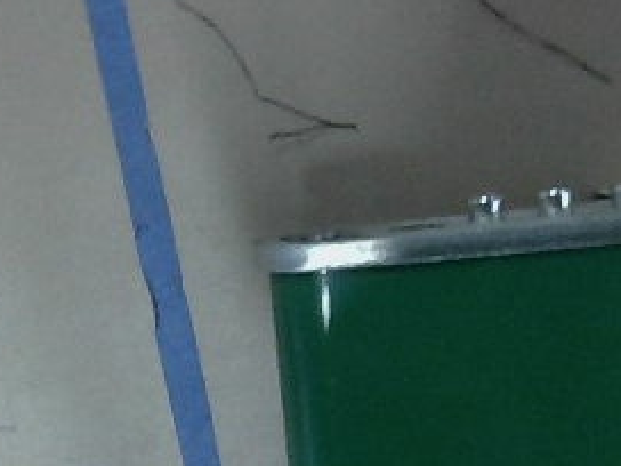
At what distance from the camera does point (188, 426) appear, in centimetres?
roughly 28 centimetres
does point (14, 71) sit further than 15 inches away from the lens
no
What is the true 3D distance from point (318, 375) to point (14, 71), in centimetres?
roughly 12 centimetres
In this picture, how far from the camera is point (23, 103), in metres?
roughly 0.28 metres
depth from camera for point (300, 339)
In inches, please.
roughly 8 inches
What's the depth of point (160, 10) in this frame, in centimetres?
roughly 27 centimetres
